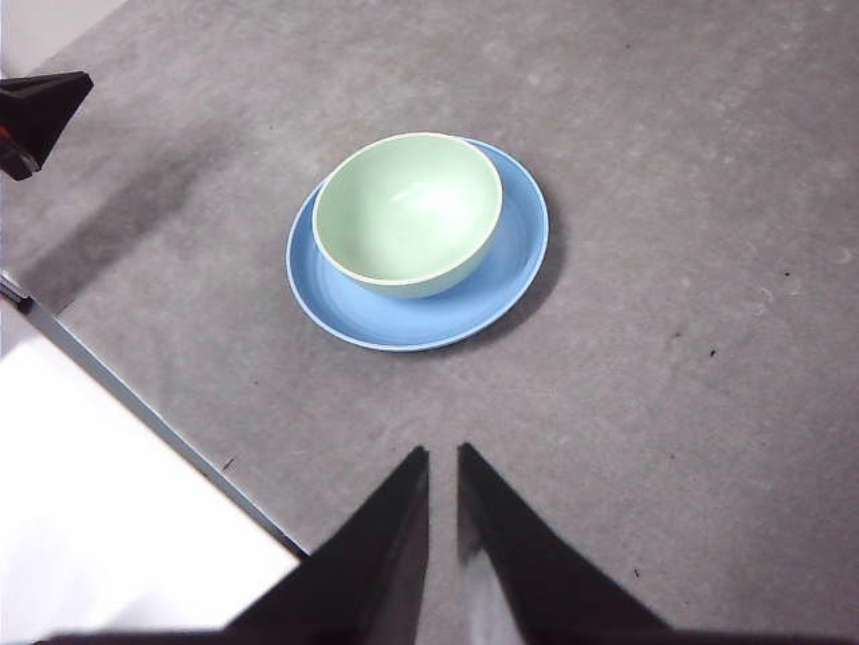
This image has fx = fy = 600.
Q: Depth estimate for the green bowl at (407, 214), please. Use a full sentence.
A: The green bowl at (407, 214) has a depth from the camera of 474 millimeters.
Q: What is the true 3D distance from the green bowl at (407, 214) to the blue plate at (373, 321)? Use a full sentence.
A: Measured point to point, the green bowl at (407, 214) and the blue plate at (373, 321) are 95 millimeters apart.
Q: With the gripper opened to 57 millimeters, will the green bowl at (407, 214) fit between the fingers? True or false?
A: false
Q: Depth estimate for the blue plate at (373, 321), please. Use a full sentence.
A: From where the picture was taken, the blue plate at (373, 321) is about 436 millimeters away.
